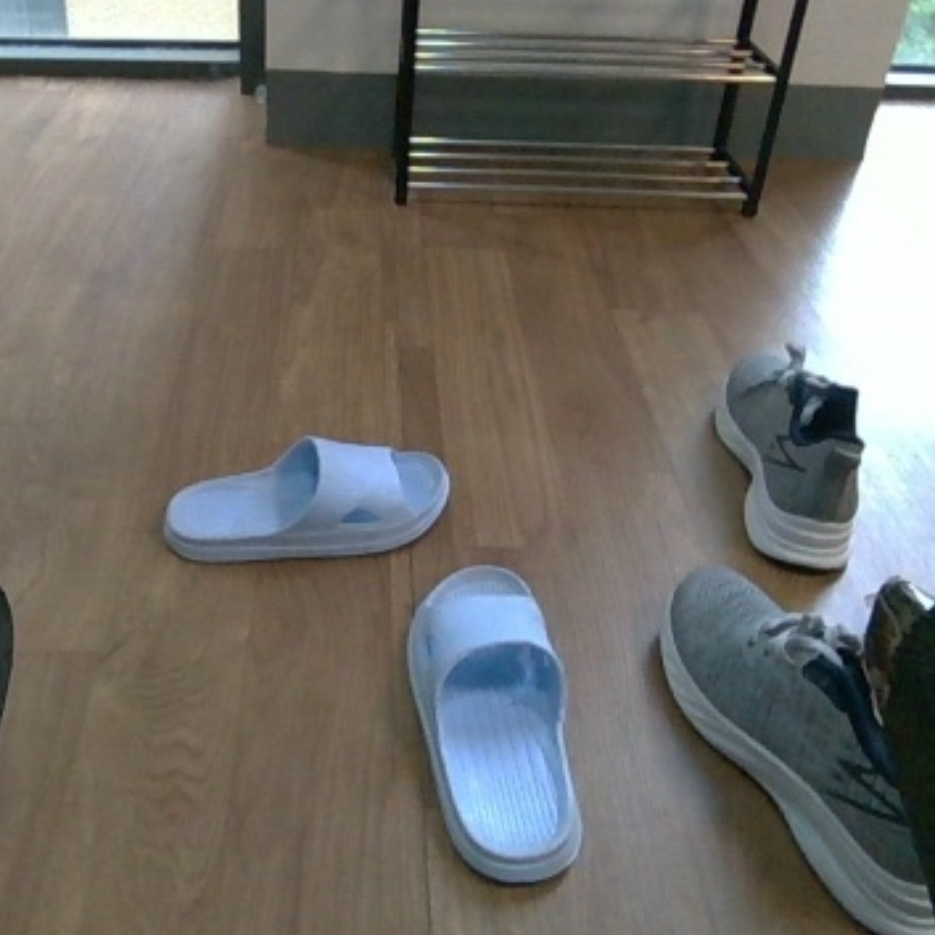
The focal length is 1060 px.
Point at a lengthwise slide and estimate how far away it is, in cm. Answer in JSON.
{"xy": [492, 722], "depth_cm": 66.7}
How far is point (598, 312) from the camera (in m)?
1.177
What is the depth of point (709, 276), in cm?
125.4
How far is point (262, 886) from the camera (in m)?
0.600
